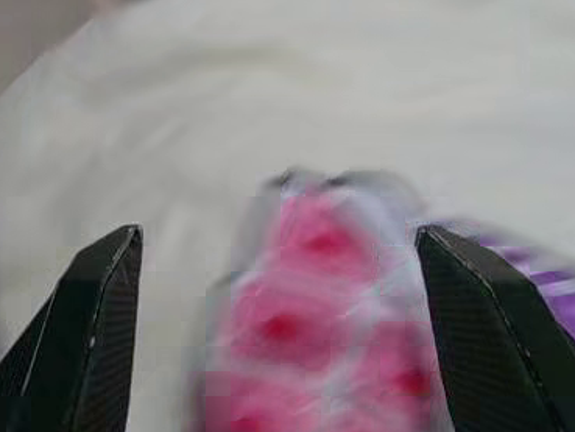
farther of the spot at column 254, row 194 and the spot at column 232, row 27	The spot at column 232, row 27
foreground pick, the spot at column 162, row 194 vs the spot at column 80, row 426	The spot at column 80, row 426
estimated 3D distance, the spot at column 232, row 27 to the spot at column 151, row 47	0.036 metres
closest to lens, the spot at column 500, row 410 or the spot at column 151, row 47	The spot at column 500, row 410
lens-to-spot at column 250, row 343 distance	0.163 metres
